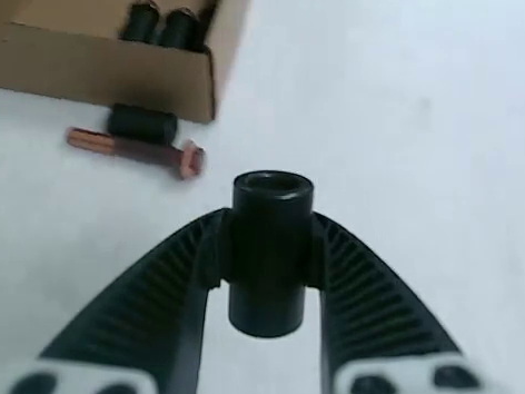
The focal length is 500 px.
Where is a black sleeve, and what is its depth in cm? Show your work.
Location: (269, 245)
Endpoints: (273, 170), (273, 337)
Size in the image = 337 − 170 = 167 px
True size ≈ 4.5 cm
Depth = focal length × true size ÷ size in the image = 500 × 4.5 ÷ 167 = 13.5 cm
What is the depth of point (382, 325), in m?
0.09
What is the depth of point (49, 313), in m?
0.21
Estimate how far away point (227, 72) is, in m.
0.31
